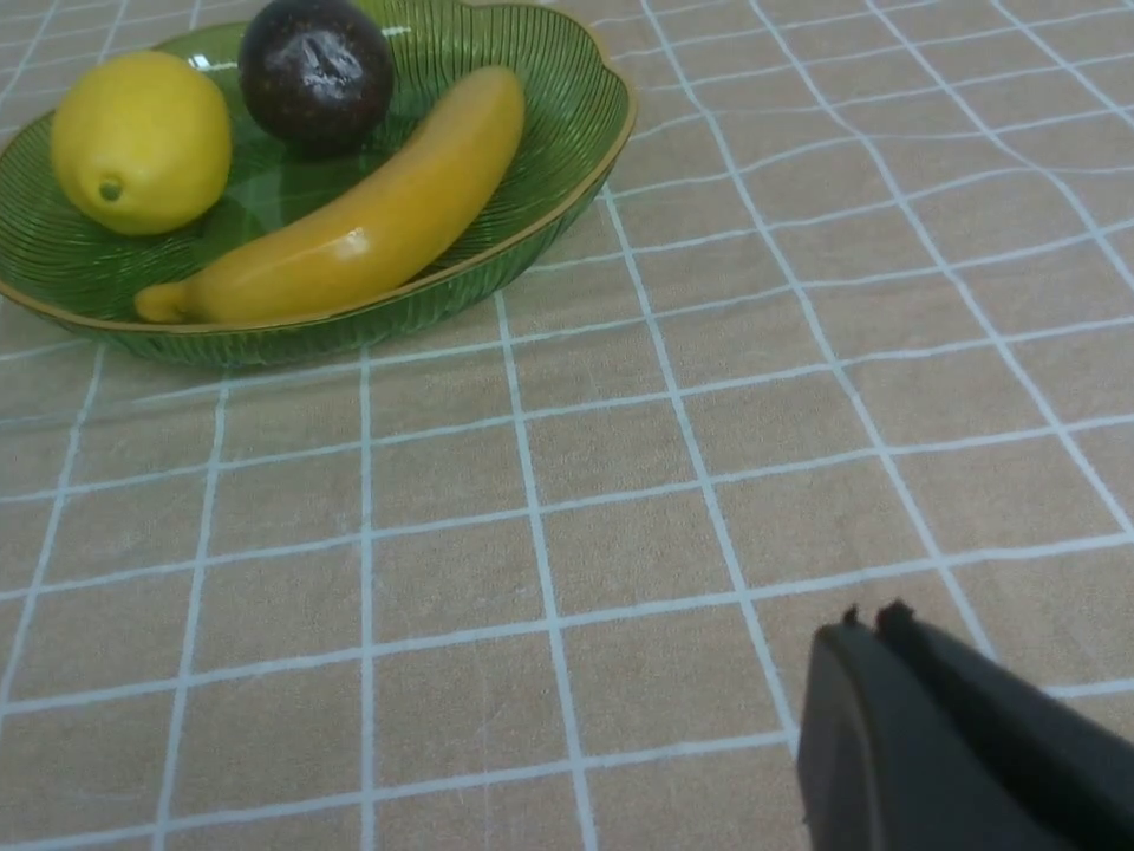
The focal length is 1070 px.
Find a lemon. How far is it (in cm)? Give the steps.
Pixel: (143, 114)
Edge pixels: (141, 51), (141, 235)
Span in pixels = 235 - 51 = 184 px
Real span ≈ 6.8 cm
Depth = focal length × real span / span in pixels = 1070 × 6.8 / 184 = 39.5 cm
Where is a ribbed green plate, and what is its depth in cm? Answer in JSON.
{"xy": [70, 270], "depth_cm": 40.9}
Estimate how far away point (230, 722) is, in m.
0.266
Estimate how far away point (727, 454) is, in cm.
30.5
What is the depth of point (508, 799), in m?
0.240
